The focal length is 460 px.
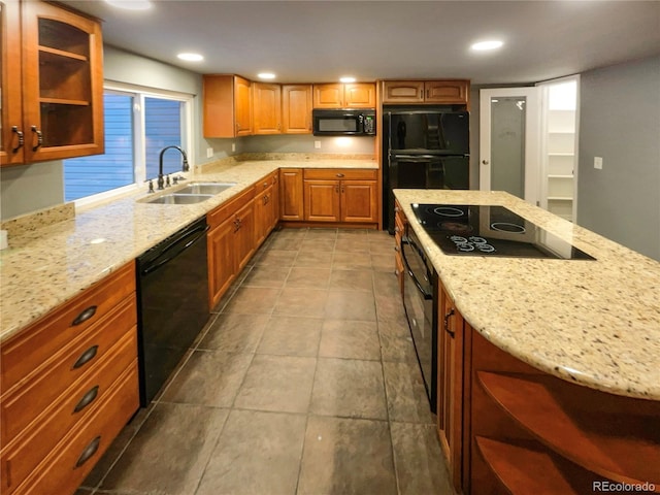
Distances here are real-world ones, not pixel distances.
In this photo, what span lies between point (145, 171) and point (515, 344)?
141 inches

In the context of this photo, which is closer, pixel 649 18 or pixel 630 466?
pixel 630 466

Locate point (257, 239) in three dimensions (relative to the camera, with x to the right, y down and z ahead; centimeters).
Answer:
(-74, -8, 467)

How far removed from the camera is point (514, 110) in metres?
6.02

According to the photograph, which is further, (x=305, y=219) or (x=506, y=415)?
(x=305, y=219)

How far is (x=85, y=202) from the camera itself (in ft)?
9.91

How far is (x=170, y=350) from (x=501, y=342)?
1875 millimetres

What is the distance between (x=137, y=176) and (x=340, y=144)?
11.0 feet

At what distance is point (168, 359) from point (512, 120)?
17.7 feet

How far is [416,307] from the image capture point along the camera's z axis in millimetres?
2514

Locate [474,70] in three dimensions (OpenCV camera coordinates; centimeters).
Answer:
(151, -184, 477)

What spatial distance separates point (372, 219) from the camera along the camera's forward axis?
5.98 metres

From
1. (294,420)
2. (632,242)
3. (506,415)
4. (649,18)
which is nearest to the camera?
(506,415)

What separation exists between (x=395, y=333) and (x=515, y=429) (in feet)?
5.23

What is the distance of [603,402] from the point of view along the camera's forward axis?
1263 millimetres

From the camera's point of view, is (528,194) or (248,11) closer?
(248,11)

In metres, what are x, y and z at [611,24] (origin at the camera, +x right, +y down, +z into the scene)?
(1.73, -1.38, 2.82)

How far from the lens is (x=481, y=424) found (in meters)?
1.49

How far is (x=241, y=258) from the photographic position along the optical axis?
13.2ft

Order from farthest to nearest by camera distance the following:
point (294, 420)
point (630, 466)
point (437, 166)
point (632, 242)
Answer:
point (437, 166), point (632, 242), point (294, 420), point (630, 466)

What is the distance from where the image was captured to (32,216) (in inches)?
91.7

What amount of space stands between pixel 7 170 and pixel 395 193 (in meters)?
2.54

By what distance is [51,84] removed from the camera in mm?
2145
